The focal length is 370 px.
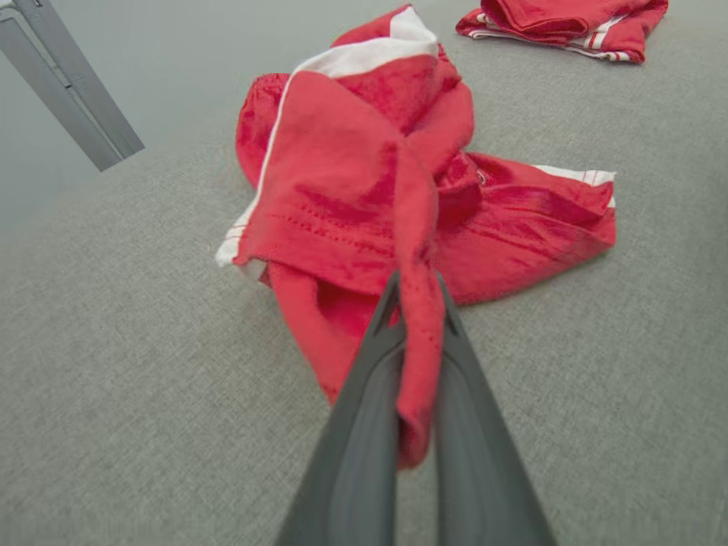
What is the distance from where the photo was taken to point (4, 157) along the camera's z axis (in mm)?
516

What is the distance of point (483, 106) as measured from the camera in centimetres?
27.3

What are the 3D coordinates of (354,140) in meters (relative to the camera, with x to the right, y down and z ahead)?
(-0.003, -0.046, 0.129)

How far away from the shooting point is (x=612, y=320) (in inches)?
6.22

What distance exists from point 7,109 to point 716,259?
0.75 metres

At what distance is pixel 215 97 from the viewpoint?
0.66 meters

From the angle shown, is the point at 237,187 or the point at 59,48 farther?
the point at 59,48

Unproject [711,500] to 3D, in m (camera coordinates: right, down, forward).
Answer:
(0.124, 0.083, 0.117)

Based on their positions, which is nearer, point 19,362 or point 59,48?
point 19,362

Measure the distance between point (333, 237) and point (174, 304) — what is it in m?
0.12

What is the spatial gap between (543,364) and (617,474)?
0.150 feet

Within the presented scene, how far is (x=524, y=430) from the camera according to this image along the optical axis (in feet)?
0.45

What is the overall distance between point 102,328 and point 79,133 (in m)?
0.52

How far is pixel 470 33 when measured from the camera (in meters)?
0.37

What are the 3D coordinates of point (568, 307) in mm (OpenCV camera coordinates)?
(95, 16, 164)

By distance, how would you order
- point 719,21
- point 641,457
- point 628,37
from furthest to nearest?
point 719,21
point 628,37
point 641,457

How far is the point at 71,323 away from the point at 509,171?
0.802 ft

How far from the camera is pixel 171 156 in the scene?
0.32m

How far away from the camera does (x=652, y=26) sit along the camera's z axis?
0.33 meters

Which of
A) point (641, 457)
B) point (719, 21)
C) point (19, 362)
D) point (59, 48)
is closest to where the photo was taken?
point (641, 457)

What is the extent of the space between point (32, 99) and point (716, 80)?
0.78 metres

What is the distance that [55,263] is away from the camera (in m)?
0.24

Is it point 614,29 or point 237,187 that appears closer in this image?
point 237,187
